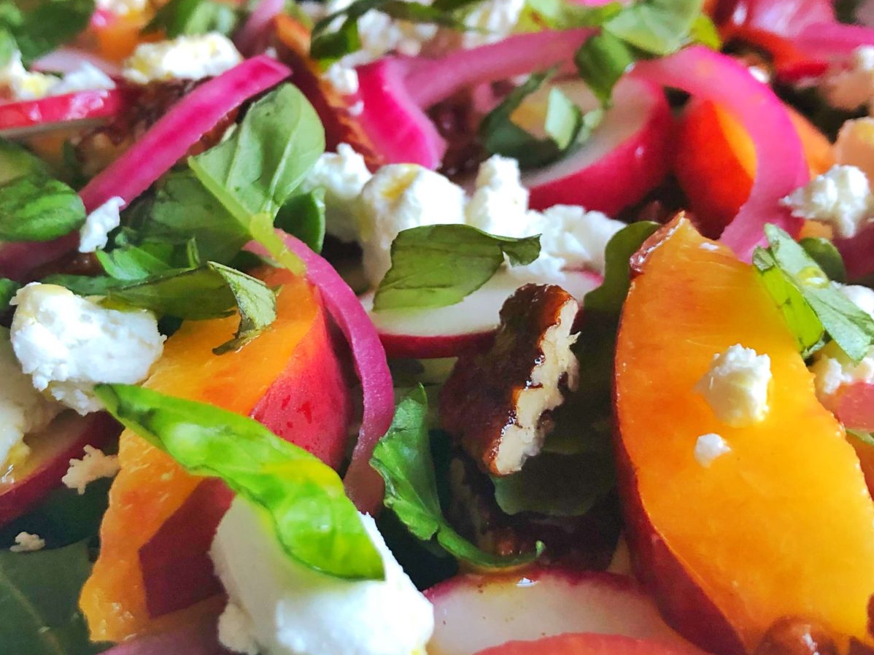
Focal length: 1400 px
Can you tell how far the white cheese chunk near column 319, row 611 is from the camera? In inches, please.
Close to 5.9 inches.
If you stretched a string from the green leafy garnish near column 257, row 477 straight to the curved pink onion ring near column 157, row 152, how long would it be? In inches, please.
Roughly 3.1 inches in a straight line.
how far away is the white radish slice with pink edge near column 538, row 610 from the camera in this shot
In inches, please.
6.4 inches from the camera.
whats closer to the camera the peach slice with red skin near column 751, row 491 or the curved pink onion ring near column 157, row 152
the peach slice with red skin
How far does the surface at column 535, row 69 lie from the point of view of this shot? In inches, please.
Close to 9.5 inches.
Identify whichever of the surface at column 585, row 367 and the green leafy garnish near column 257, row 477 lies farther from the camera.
The surface at column 585, row 367 is farther.
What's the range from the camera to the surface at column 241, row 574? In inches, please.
6.2 inches or so.
